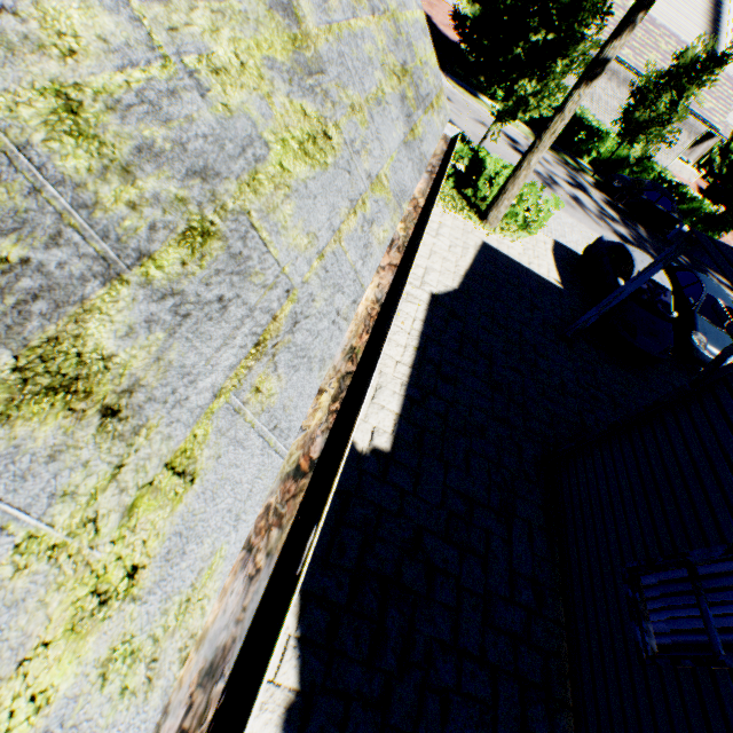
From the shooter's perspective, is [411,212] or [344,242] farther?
[411,212]

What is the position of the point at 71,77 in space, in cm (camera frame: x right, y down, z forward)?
(-58, -57, 72)

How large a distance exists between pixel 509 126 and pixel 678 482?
2367 cm

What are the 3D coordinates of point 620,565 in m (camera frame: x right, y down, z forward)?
(3.23, 2.53, 4.66)

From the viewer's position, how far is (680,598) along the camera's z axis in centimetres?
424

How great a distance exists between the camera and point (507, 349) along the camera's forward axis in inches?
324

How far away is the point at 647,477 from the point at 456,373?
3232mm

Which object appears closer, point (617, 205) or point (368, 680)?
point (368, 680)

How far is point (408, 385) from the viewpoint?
6.34 metres

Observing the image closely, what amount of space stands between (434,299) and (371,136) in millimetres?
6348

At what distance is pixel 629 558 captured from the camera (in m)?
4.62

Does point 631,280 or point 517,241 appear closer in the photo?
point 631,280

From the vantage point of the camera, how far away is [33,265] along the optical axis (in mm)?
626

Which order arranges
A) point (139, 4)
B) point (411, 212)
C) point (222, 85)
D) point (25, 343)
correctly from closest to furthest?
point (25, 343) < point (139, 4) < point (222, 85) < point (411, 212)

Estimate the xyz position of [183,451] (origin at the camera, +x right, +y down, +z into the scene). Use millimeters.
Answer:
(-404, 188, 810)

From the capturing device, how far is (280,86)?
1.33 metres

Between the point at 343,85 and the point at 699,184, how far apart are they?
44.9 m

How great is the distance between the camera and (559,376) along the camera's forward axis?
8477 millimetres

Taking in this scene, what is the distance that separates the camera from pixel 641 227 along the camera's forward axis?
69.1ft

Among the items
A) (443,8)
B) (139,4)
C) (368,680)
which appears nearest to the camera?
(139,4)

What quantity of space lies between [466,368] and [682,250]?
5074mm

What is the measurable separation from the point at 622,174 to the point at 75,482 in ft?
96.2

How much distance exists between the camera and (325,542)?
4.32 metres
